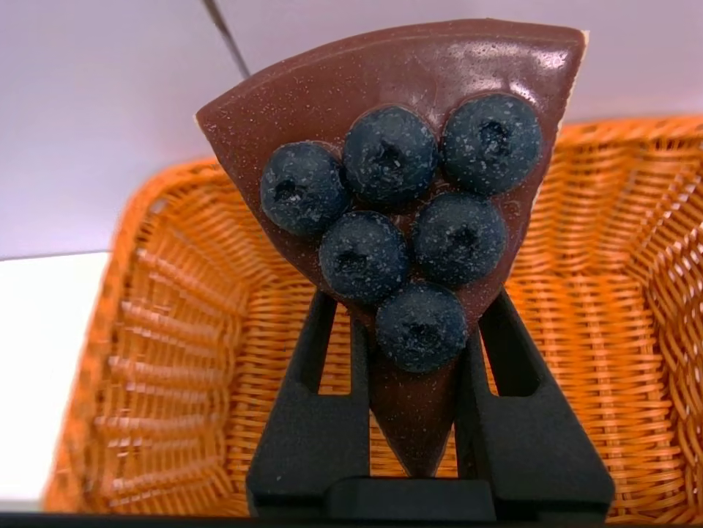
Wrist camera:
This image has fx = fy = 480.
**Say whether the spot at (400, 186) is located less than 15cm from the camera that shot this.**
yes

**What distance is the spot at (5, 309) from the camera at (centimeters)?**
Roughly 34.6cm from the viewpoint.

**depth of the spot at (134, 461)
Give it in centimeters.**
It's about 21.5cm away.

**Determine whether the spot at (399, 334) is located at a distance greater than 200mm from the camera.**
no

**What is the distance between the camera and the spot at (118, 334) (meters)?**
Depth: 0.224m.

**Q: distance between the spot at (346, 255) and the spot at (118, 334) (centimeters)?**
About 18.0cm.

